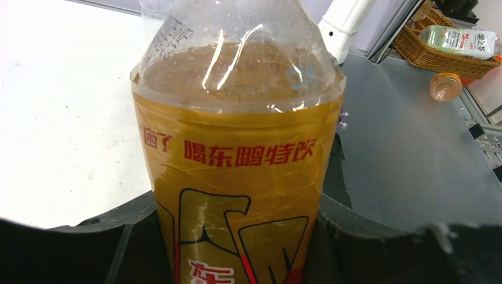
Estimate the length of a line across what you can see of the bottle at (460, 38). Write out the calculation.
Real size ≈ 7.1 cm
Endpoints: (459, 54), (462, 29)
Size in the image = sqrt((462 - 459)^2 + (54 - 29)^2) = 25 px
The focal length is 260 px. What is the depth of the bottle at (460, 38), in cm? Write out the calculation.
Depth = focal length * real size / size in the image = 260 * 7.1 / 25 = 73.8 cm
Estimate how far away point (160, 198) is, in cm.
7.8
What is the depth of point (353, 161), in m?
0.499
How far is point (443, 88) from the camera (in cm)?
63.5
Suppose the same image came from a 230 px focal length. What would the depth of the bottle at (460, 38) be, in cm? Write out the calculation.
Depth = focal length * real size / size in the image = 230 * 7.1 / 25 = 65.3 cm
